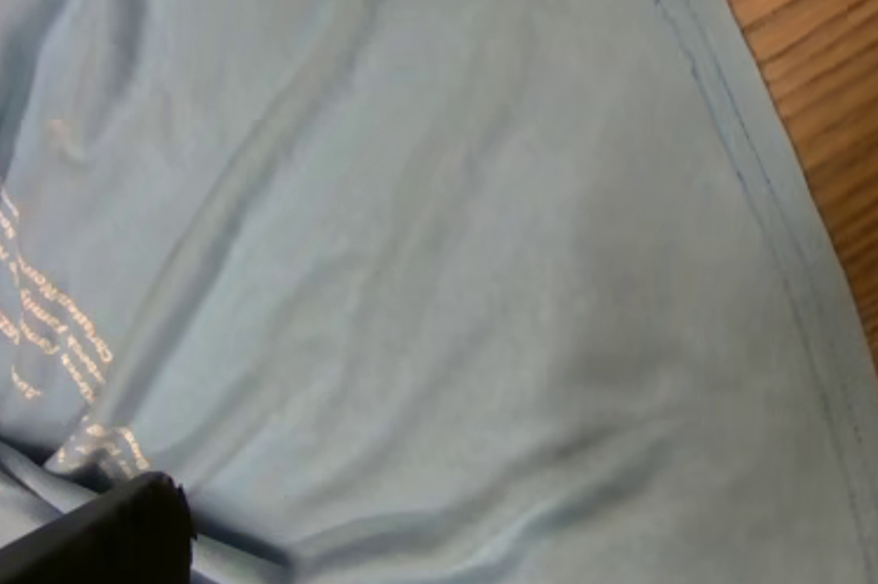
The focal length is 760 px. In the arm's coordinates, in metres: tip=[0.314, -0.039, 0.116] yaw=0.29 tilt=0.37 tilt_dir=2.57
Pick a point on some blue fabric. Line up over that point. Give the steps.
Blue fabric: pixel (308, 219)
Spot straight below the gripper: (652, 297)
Error right in the image ≈ -0.109 m
Error up in the image ≈ 0.018 m
Image right, in the arm's axes = (cos(yaw), sin(yaw)) = (cos(0.29), sin(0.29)) = (0.958, 0.286)
Image up, in the arm's axes = (-sin(yaw), cos(yaw)) = (-0.286, 0.958)
Move = error right * image right + error up * image up = -0.109 * (0.958, 0.286) + 0.018 * (-0.286, 0.958) = (-0.110, -0.014) m
Target = tip + move = (0.314, -0.039) + (-0.110, -0.014) = (0.204, -0.053) m
Length of the move = sqrt((-0.110)^2 + (-0.014)^2) = 0.111 m
Already lined up (within 0.02 m)? 0.111 >= 0.02, so no
